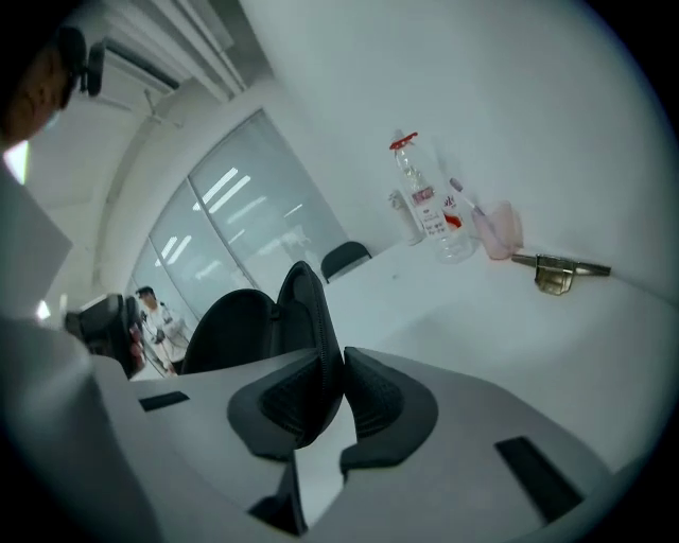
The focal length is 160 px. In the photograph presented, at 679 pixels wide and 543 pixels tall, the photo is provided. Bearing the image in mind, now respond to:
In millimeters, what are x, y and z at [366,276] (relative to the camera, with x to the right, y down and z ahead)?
(107, 27, 560)

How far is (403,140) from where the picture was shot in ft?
0.850

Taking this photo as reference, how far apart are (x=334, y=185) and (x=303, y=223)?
1.458 feet

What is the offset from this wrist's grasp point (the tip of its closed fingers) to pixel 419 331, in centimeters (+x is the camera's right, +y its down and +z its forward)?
(14.6, 5.2, 13.3)

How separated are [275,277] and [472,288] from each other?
1.616 m

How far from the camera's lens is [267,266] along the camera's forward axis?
5.131 feet

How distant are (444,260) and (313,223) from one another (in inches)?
49.68

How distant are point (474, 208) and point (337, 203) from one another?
4.097 ft

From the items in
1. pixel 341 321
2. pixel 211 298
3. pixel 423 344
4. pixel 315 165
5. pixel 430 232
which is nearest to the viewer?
pixel 423 344

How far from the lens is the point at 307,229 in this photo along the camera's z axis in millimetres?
1459

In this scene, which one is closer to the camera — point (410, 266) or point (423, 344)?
point (423, 344)

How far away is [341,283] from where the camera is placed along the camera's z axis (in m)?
0.646

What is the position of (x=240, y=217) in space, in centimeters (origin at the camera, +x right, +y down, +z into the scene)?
(-96.0, -50.8, 142.8)

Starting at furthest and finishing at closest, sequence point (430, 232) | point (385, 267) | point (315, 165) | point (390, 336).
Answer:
point (315, 165) > point (385, 267) > point (430, 232) > point (390, 336)

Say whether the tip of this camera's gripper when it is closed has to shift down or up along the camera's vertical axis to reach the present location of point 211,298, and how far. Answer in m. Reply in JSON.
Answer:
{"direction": "down", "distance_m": 0.315}

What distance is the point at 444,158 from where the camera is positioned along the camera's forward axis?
26.2 centimetres

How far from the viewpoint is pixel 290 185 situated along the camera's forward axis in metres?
1.346

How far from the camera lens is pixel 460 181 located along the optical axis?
0.835ft

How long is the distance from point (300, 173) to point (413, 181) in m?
1.307

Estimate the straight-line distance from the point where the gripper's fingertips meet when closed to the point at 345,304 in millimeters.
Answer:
371

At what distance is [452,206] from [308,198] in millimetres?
1316

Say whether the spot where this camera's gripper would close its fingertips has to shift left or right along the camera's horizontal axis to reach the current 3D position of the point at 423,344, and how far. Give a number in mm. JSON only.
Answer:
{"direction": "right", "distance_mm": 141}

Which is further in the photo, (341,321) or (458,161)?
(341,321)

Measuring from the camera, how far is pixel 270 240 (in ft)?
4.891

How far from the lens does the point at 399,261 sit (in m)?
0.505

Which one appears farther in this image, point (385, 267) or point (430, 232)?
point (385, 267)

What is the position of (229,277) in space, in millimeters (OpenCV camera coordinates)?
(-1185, 96, 1593)
